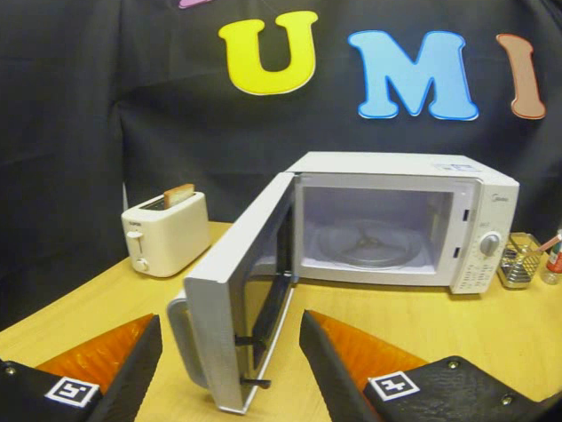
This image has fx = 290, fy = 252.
which farther the wooden table near column 452, row 336 or the white toaster near column 165, row 233: The white toaster.
sensor-to-spot at pixel column 314, row 20 distance: 68.7 centimetres.
depth to the white microwave near column 478, row 214: 38.1 centimetres.
the spot at pixel column 431, row 370/the spot at pixel column 47, row 272 closer to camera: The spot at pixel column 431, row 370.
the wooden table near column 452, row 336 to the white microwave near column 478, row 214 dist: 21.5 centimetres.
